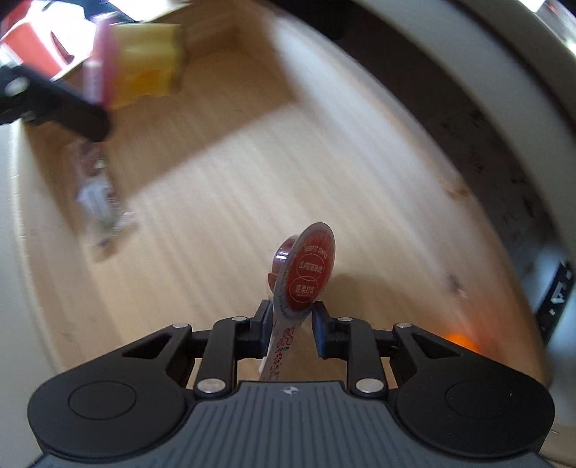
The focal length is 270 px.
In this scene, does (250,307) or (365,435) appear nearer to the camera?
(365,435)

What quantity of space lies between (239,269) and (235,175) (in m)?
0.070

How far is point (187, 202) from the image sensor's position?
0.187 metres

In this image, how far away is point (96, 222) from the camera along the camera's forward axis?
18.2cm

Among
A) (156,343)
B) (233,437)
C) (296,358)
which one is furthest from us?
(296,358)

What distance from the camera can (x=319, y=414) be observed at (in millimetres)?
47

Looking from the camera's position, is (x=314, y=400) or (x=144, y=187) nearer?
(x=314, y=400)

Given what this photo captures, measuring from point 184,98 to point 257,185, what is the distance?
11.7 cm

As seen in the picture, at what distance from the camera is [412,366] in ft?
0.210

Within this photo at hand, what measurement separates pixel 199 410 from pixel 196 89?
25.0cm

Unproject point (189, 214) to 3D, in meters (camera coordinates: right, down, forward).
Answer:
(-0.077, -0.025, 0.186)

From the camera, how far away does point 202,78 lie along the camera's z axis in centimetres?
20.6

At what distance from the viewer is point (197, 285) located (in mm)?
179

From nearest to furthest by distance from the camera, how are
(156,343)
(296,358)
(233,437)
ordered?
(233,437) < (156,343) < (296,358)

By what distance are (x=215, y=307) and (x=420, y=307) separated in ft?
0.489

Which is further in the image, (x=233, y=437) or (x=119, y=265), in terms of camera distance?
(x=119, y=265)

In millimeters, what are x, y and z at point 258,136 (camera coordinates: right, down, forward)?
(-28, -88, 197)

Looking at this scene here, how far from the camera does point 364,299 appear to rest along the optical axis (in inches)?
7.17

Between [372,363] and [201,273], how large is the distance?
0.143 meters

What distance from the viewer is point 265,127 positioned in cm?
19.8

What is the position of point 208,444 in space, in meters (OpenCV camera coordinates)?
(-0.015, 0.035, 0.037)

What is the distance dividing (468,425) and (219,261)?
171 mm

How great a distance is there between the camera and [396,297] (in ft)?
0.597
